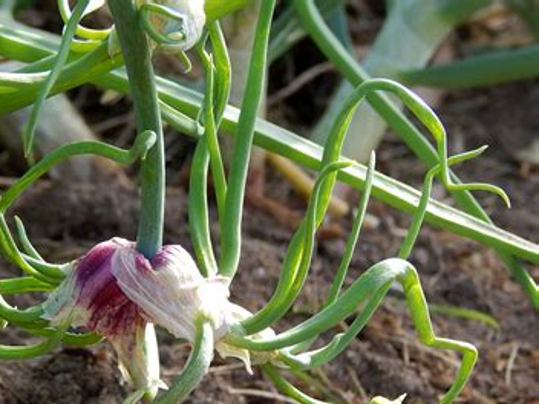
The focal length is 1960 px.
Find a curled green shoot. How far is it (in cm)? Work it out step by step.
Location: (325, 193)
Endpoints: (245, 331), (420, 98)
Size in the image = √((420 - 245)² + (331 - 98)²) = 291 px
Real size ≈ 9.4 cm
Distance = focal length · real size / size in the image = 1960 · 9.4 / 291 = 63.3 cm
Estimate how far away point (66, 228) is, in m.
0.99
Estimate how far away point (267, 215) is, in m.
1.04
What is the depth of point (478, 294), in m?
1.00
